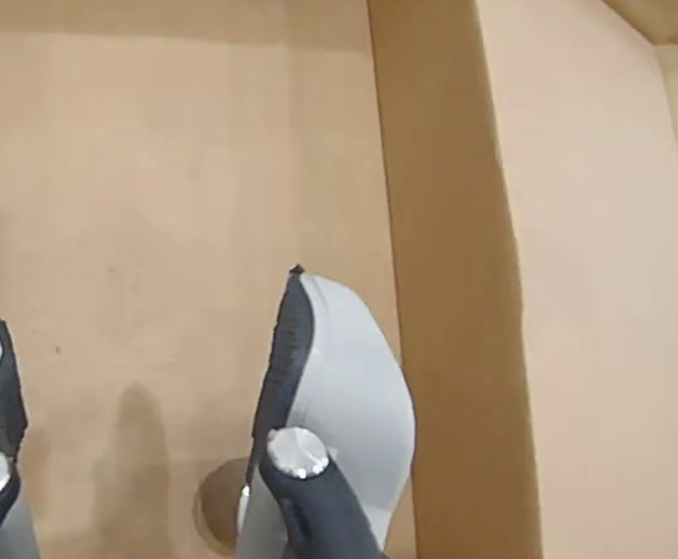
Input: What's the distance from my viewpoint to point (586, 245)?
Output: Around 27.1 centimeters.
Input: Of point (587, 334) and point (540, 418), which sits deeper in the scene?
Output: That's point (587, 334).
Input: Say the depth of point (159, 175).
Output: I'd estimate 25.1 centimeters.
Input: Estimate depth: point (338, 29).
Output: 30.4 centimeters, roughly.
